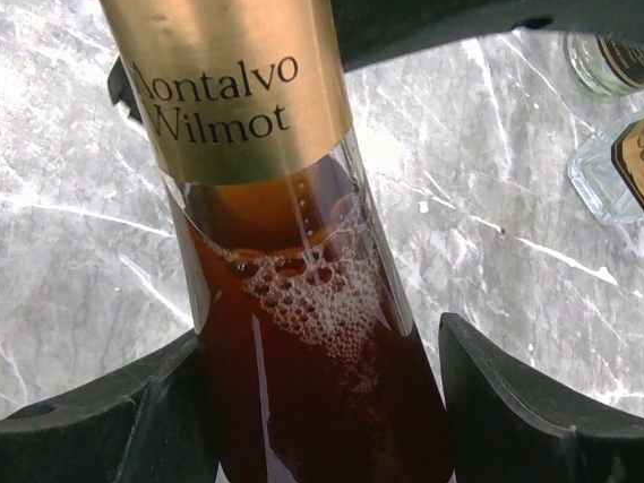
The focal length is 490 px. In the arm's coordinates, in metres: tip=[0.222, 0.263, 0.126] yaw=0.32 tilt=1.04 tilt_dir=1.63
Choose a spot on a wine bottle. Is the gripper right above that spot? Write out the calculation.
Wine bottle: pixel (333, 428)
Going straight down, the gripper lands at: (338, 326)
Gap right in the image ≈ -0.017 m
Gap up in the image ≈ -0.021 m
Image right, in the arm's axes = (cos(yaw), sin(yaw)) = (cos(0.32), sin(0.32)) = (0.949, 0.315)
Image up, in the arm's axes = (-sin(yaw), cos(yaw)) = (-0.315, 0.949)
Move = gap right · image right + gap up · image up = -0.017 · (0.949, 0.315) + (-0.021) · (-0.315, 0.949) = (-0.010, -0.025) m
Goal = tip + move = (0.222, 0.263) + (-0.010, -0.025) = (0.212, 0.238) m
Distance to move = √((-0.010)² + (-0.025)²) = 0.027 m
Lined up (within 0.02 m)? 0.027 ≥ 0.02, so no
